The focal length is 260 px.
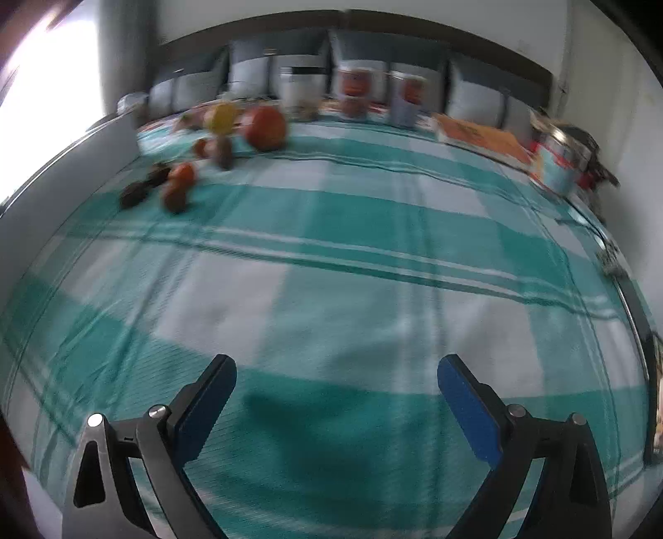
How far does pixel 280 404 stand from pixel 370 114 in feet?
1.930

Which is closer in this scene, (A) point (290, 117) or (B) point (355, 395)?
(B) point (355, 395)

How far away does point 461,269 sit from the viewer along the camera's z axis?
0.174m

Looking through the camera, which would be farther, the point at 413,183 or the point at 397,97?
the point at 397,97

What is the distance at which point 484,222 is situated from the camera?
0.719 ft

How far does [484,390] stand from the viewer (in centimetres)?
7.7

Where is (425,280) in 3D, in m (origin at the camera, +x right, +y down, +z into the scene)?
(0.061, -0.003, 0.165)

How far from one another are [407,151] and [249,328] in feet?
1.074

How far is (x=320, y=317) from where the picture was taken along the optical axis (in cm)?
14.3

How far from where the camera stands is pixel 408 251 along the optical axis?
0.183m

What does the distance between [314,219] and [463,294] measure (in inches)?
5.03

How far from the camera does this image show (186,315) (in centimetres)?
13.8

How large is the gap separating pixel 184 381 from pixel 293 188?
0.195 m

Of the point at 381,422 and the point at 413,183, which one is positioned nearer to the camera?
the point at 381,422

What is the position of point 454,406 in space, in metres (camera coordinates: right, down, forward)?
(0.051, 0.052, 0.091)

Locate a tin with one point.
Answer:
(563, 161)

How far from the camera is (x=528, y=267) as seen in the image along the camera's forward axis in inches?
7.14

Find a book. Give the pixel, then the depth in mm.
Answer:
(482, 139), 382 mm

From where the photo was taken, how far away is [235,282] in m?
0.157
